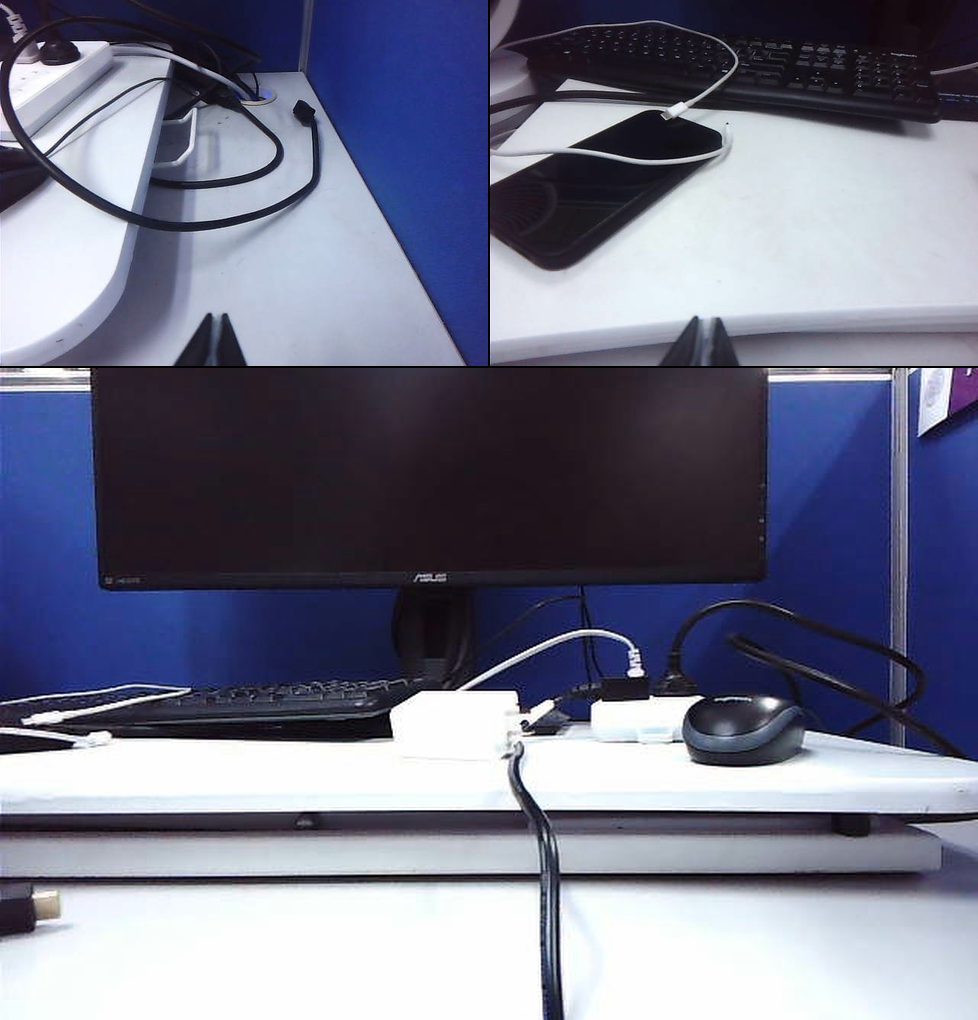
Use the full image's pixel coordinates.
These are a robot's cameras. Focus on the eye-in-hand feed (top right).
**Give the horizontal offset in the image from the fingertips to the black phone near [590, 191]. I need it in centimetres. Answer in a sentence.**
The off-center distance of the black phone near [590, 191] from the gripper centerline is 8.7 centimetres to the left.

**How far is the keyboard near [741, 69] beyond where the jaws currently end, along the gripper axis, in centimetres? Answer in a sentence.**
The forward offset of the keyboard near [741, 69] from the gripper's fingertips along the gripper's pointing direction is 32.0 centimetres.

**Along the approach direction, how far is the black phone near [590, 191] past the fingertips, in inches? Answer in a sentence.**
For the fingertips to be even with the black phone near [590, 191], the arm must advance 4.9 inches.

